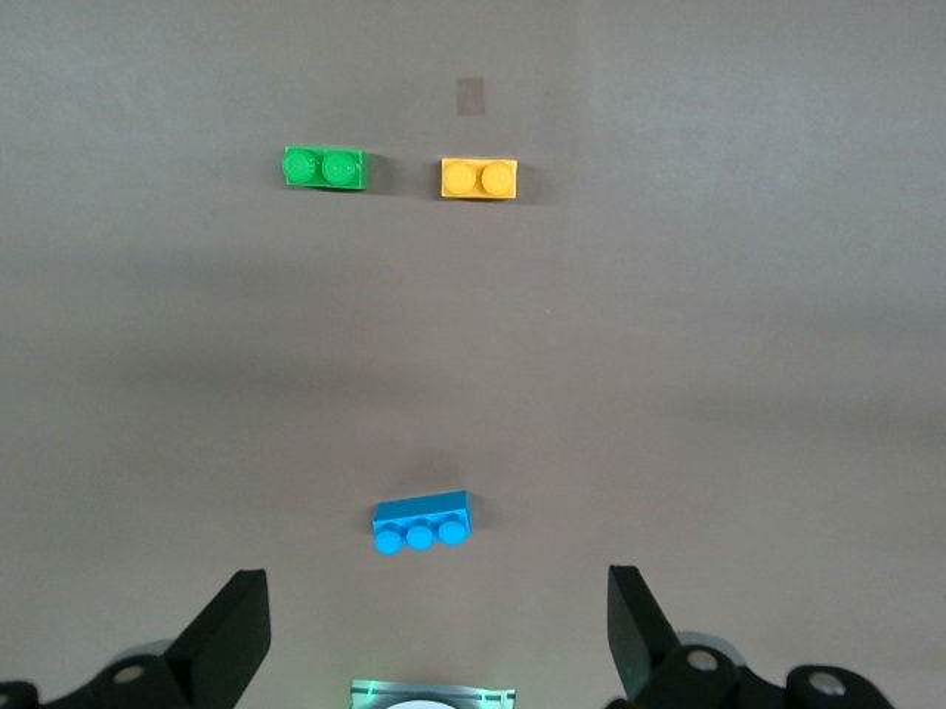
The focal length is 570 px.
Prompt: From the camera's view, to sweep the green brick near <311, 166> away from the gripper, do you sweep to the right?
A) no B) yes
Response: A

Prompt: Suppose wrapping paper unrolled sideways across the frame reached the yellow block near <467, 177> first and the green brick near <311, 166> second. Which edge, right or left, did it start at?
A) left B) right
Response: B

